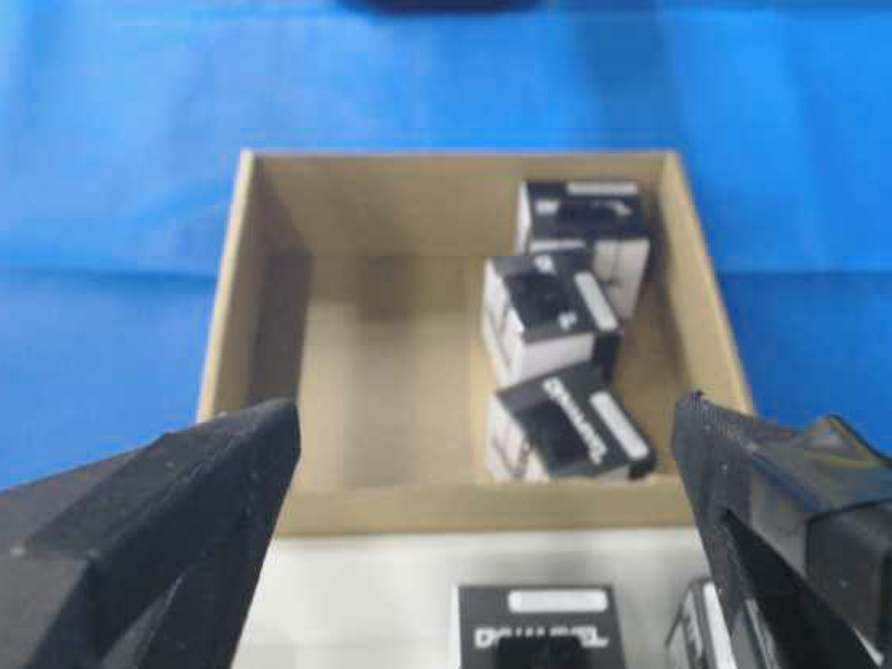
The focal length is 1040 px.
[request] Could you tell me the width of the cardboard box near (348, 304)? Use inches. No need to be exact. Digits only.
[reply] 9
